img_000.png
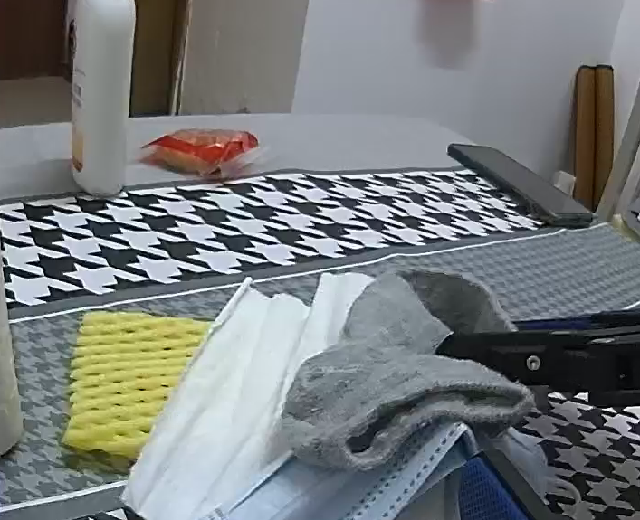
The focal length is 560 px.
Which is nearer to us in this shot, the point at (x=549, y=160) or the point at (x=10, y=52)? point at (x=549, y=160)
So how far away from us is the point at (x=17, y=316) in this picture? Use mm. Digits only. 235
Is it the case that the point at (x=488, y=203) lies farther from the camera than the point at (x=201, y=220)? yep
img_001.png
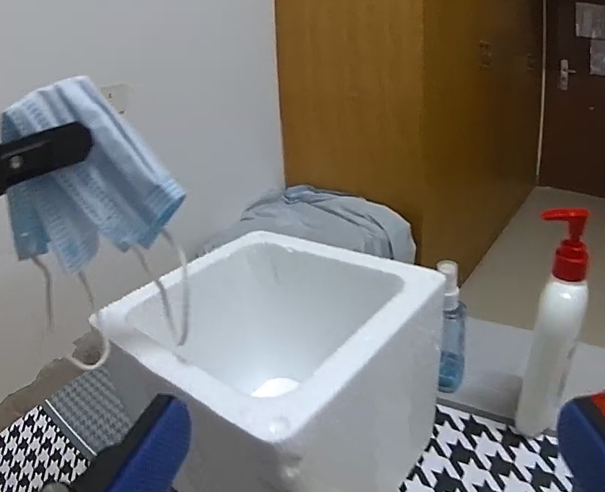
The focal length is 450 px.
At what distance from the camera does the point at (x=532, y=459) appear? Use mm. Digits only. 298
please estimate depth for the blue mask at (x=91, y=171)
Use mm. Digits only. 188
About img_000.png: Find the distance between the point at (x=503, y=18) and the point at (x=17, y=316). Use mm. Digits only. 1870
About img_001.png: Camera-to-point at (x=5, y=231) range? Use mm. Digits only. 932
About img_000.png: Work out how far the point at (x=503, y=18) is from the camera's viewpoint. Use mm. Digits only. 1705
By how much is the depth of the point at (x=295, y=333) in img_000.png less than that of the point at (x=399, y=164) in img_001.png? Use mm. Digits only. 1213
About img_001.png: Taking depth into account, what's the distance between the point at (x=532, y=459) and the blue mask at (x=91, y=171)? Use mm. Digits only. 372
